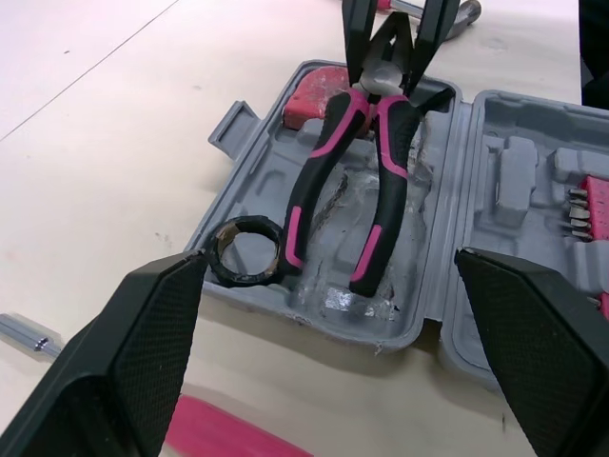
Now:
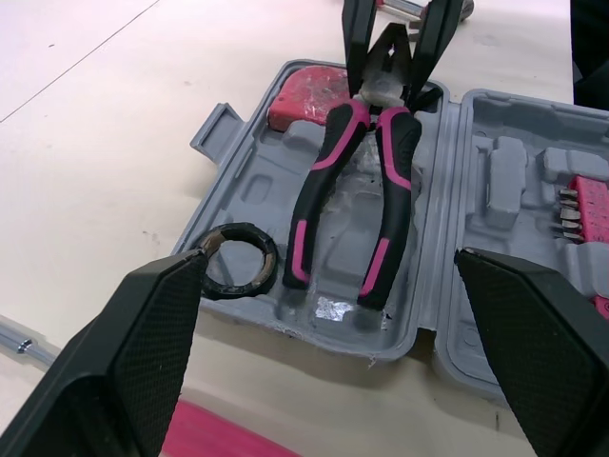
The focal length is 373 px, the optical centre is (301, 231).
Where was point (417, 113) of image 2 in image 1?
[428, 113]
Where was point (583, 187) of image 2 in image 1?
[594, 186]
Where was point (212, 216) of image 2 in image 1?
[228, 209]
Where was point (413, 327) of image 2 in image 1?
[420, 318]
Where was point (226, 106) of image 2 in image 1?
[243, 103]
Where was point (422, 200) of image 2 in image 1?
[431, 197]
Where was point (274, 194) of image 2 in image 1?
[288, 190]
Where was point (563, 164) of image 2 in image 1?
[574, 164]
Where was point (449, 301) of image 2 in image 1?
[456, 294]
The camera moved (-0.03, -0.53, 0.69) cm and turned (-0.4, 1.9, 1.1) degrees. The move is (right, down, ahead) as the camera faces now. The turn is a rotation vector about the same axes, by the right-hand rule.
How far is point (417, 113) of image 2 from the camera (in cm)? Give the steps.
Same point in image 1: (428, 113)
Lens distortion: small
Corrected for the turn = (428, 113) rotated by (0.4, -1.9, -1.1) degrees = (412, 109)
Shift in x = 412 - 417 = -5 px, too small to triangulate
Estimated depth ~ 24.2 cm
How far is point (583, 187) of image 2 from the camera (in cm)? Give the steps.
Same point in image 1: (594, 186)
Lens distortion: too large to triangulate
Estimated depth ~ 20.3 cm
